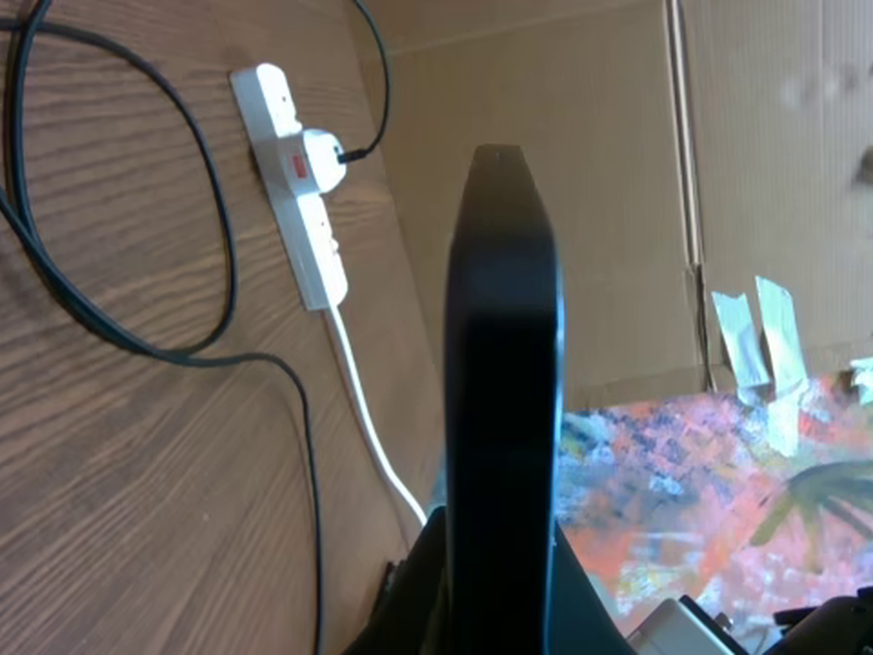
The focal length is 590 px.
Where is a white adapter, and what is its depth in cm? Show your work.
Pixel: (297, 153)
Edge pixels: (269, 65), (345, 294)
Size in the image = √((345 − 269)² + (294 − 65)²) = 241 px
True size ≈ 20.5 cm
Depth = focal length × true size ÷ size in the image = 590 × 20.5 ÷ 241 = 50.2 cm
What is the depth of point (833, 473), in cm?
102.5
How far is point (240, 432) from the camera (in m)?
0.398
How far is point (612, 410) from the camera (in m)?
1.007
